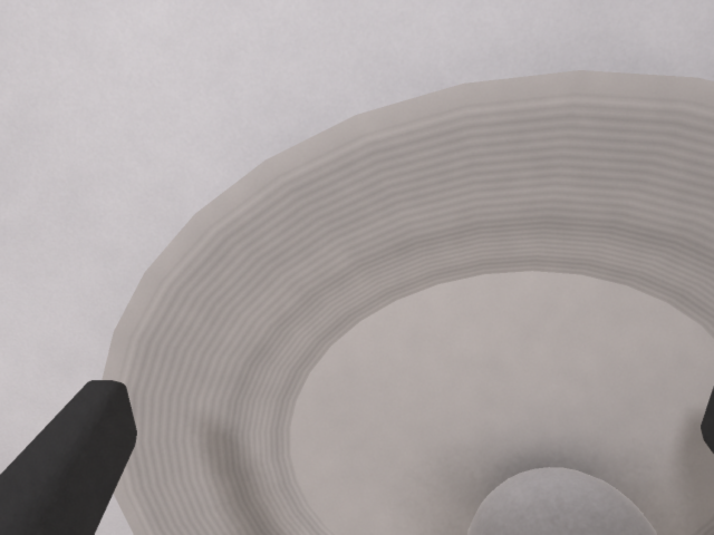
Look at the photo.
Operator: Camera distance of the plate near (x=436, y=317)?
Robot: 12.3 cm
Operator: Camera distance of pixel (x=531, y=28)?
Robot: 9.7 cm
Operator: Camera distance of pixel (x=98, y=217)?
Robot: 12.2 cm
